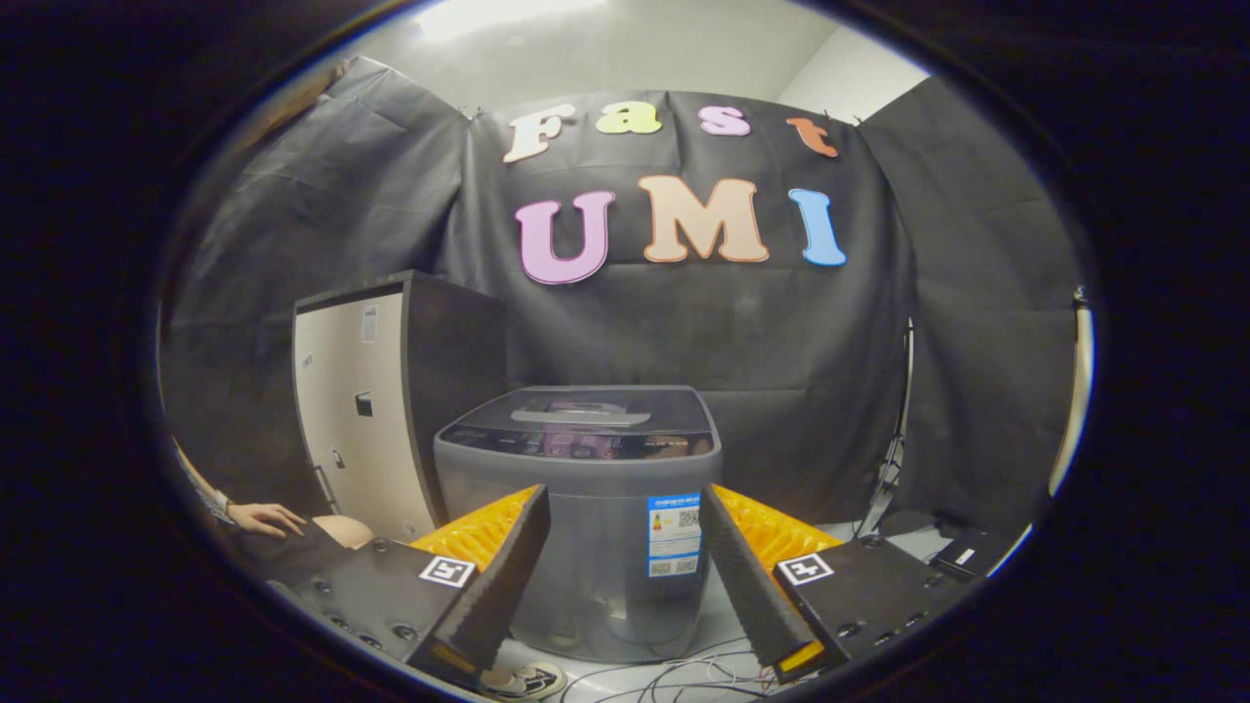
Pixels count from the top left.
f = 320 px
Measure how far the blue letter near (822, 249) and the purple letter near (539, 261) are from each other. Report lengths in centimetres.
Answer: 79.6 cm
